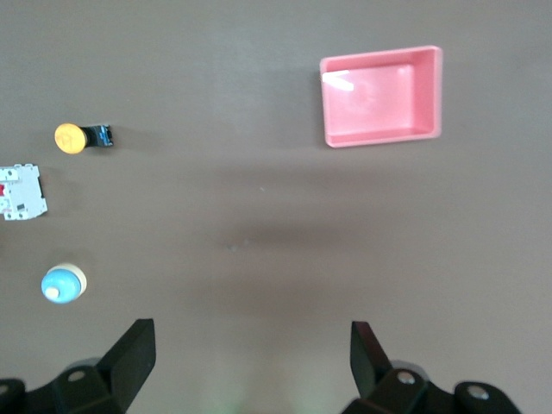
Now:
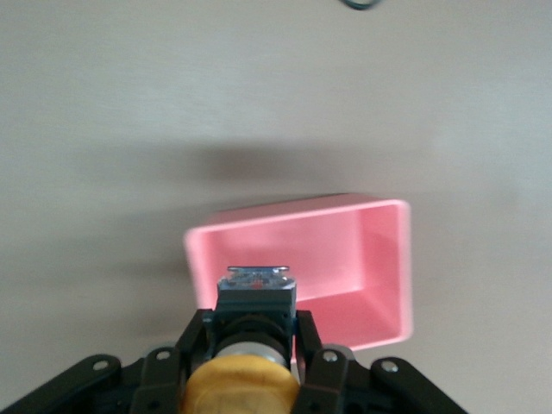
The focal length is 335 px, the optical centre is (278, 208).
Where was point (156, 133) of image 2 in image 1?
[296, 19]
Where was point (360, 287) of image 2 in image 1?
[411, 125]
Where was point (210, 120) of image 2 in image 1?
[326, 11]
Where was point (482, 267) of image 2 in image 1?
[497, 118]
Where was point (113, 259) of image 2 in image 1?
[265, 95]
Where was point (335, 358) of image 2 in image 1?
on the gripper
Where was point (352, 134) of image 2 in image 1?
[411, 21]
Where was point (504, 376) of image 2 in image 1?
[510, 202]
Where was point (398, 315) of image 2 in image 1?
[433, 123]
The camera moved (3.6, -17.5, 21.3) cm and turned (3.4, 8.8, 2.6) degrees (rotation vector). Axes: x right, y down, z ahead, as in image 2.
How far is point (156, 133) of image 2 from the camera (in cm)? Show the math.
In image 1: (296, 19)
Lens distortion: small
Corrected for the turn = (296, 19) rotated by (-3.4, -8.8, -2.6) degrees = (237, 44)
Disparity in y = 44 − 133 = -89 px
Pixels from centre = 44 − 208 = -164 px
Depth = (focal length × move down − pixels from centre × move ahead) / disparity = (335 × (-17.5) − (-164) × 21.3) / (-89) = (-5862.5 − (-3493.2)) / (-89) = -2369.3 / (-89) = 26.6 cm
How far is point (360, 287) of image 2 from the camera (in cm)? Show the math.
In image 1: (411, 125)
Lens distortion: small
Corrected for the turn = (411, 125) rotated by (-3.4, -8.8, -2.6) degrees = (350, 145)
Disparity in y = 145 − 287 = -142 px
Pixels from centre = 145 − 208 = -63 px
Depth = (focal length × move down − pixels from centre × move ahead) / disparity = (335 × (-17.5) − (-63) × 21.3) / (-142) = (-5862.5 − (-1341.9)) / (-142) = -4520.6 / (-142) = 31.8 cm
